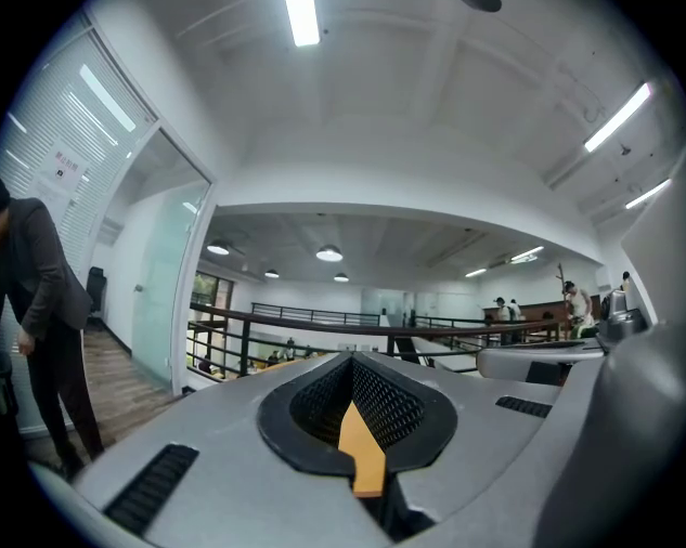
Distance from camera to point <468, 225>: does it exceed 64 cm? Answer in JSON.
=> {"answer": true}
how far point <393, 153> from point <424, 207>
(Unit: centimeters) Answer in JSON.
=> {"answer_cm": 87.1}
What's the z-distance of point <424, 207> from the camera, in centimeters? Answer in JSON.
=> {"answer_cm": 146.6}
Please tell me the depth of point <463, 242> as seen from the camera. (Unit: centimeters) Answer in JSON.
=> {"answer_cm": 441.1}
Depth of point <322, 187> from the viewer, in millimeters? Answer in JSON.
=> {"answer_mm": 1579}
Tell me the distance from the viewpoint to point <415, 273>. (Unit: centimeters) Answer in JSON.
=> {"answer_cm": 655.0}
